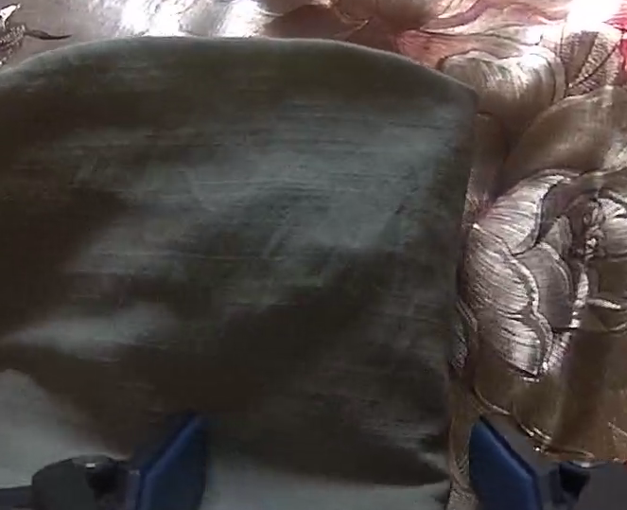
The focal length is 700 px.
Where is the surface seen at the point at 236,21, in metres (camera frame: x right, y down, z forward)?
(-0.027, -0.081, 0.234)

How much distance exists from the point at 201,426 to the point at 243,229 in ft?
0.151

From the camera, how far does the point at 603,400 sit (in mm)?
151

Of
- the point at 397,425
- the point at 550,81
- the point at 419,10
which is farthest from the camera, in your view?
the point at 419,10

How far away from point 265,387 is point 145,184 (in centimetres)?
5.7

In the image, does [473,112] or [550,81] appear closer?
[473,112]

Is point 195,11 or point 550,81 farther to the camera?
point 195,11

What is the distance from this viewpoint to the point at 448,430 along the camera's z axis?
152 mm

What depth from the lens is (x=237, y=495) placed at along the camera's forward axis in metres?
0.145

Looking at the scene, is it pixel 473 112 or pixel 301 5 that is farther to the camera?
pixel 301 5

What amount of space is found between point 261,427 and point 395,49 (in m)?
0.124

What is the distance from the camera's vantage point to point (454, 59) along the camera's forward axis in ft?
0.673

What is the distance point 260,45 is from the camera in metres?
0.173

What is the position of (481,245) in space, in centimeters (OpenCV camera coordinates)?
(4.3, -0.2, 17.7)

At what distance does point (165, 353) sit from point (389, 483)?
0.189 ft

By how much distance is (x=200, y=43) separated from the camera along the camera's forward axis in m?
0.174

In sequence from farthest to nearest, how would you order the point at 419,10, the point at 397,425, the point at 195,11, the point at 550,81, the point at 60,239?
1. the point at 195,11
2. the point at 419,10
3. the point at 550,81
4. the point at 60,239
5. the point at 397,425

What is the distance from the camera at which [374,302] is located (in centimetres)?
15.0

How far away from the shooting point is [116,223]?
0.167 meters

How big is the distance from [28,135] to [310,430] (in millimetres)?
103

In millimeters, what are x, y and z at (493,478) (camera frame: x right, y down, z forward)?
(30, 37, 111)

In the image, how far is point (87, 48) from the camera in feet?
0.571

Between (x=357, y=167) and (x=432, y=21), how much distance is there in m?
0.080
